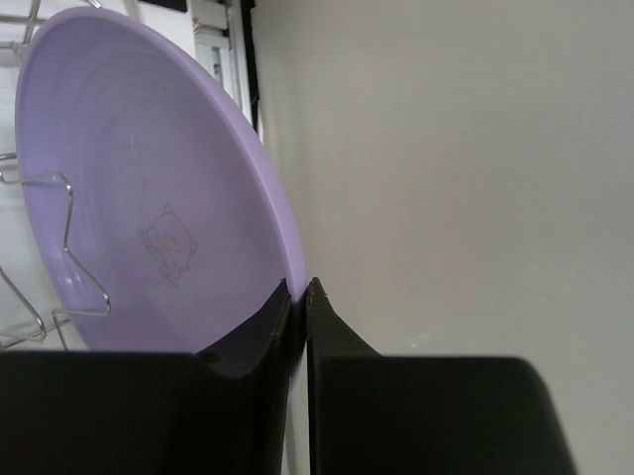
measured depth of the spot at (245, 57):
40.3 cm
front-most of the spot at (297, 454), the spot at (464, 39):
The spot at (464, 39)
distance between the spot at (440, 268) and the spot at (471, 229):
4.2 cm
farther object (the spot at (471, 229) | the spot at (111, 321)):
The spot at (471, 229)
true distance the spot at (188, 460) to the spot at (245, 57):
42.8 cm
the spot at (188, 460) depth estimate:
3.9 cm
